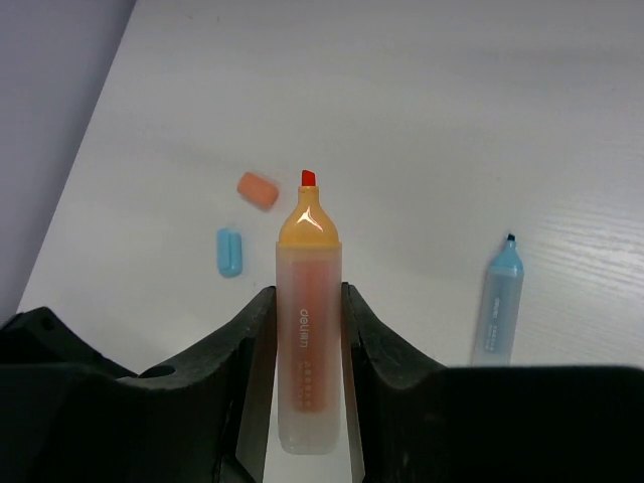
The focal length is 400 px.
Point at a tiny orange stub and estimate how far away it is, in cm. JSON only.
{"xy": [260, 191], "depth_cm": 37.8}
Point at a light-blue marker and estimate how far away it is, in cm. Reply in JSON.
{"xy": [504, 279], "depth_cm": 27.4}
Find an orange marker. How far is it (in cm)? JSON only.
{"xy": [309, 249], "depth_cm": 13.7}
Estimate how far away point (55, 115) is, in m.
0.54
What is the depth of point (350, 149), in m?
0.36
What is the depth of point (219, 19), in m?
0.48
